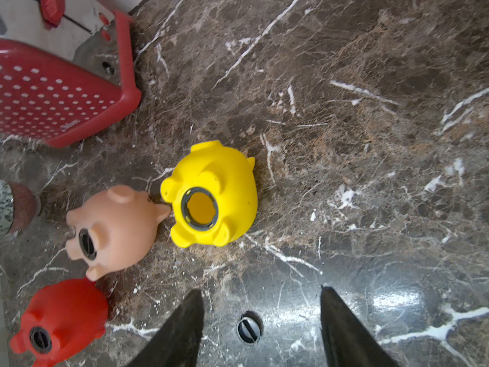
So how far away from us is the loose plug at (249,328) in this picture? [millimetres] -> 296
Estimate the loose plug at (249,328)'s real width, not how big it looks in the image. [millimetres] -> 39
